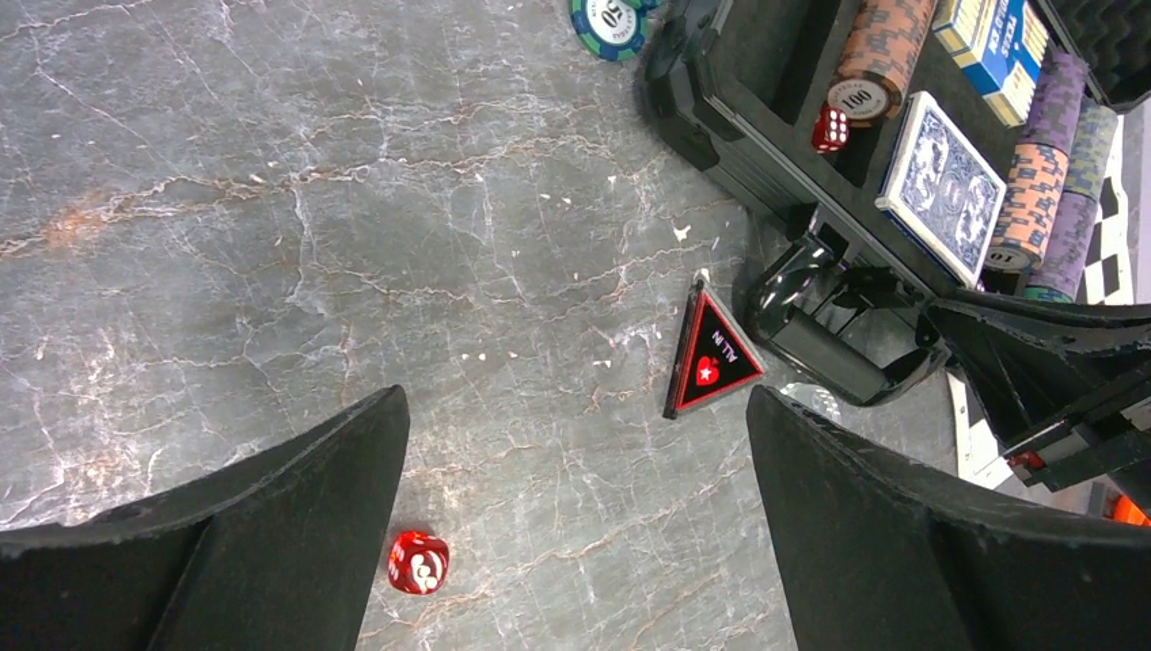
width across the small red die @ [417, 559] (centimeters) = 2.1
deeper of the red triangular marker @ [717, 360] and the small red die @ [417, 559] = red triangular marker
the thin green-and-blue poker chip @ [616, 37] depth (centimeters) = 26.3
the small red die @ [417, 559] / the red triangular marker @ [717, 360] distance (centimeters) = 16.6
